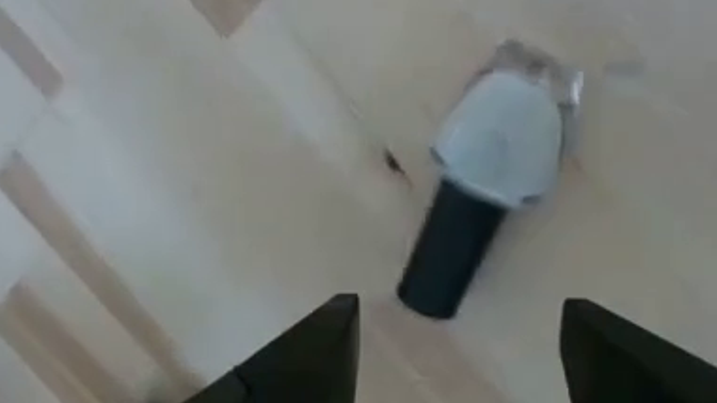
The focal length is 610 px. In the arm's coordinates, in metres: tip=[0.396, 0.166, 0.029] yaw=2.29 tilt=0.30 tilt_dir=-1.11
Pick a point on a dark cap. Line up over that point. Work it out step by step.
Dark cap: at (452, 251)
Where the gripper would land: (486, 268)
Gap right in the image ≈ -0.007 m
Gap up in the image ≈ 0.004 m
Image right, in the arm's axes = (cos(yaw), sin(yaw)) = (cos(2.29), sin(2.29)) = (-0.659, 0.752)
Image up, in the arm's axes = (-sin(yaw), cos(yaw)) = (-0.752, -0.659)
Move = gap right * image right + gap up * image up = -0.007 * (-0.659, 0.752) + 0.004 * (-0.752, -0.659) = (0.002, -0.008) m
Target = tip + move = (0.396, 0.166) + (0.002, -0.008) = (0.398, 0.158) m
Length of the move = sqrt(0.002^2 + (-0.008)^2) = 0.008 m
Lined up before moving (within 0.02 m)? 0.008 < 0.02, so yes
